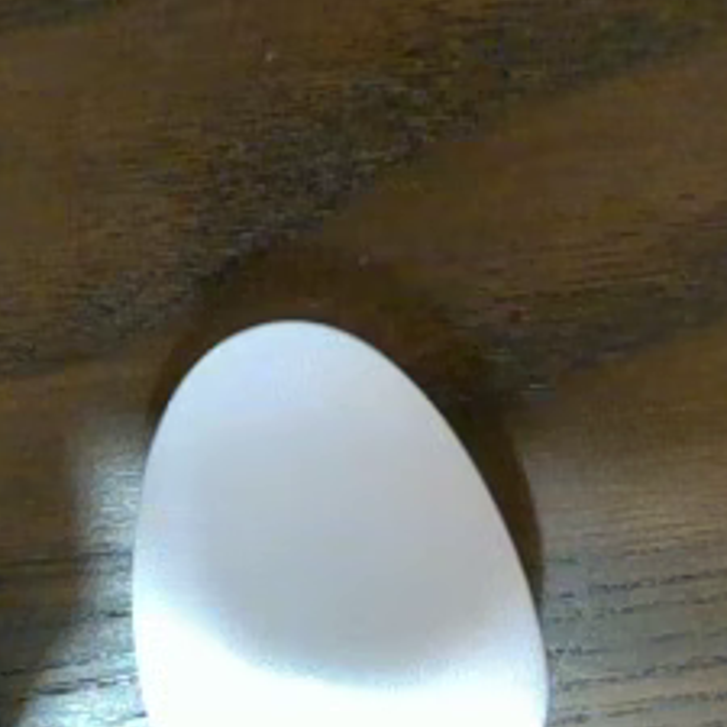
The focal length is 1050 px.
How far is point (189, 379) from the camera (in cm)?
8.3
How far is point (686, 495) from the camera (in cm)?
8.9
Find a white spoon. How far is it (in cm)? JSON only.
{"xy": [334, 625], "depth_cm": 8.5}
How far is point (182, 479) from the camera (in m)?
0.08
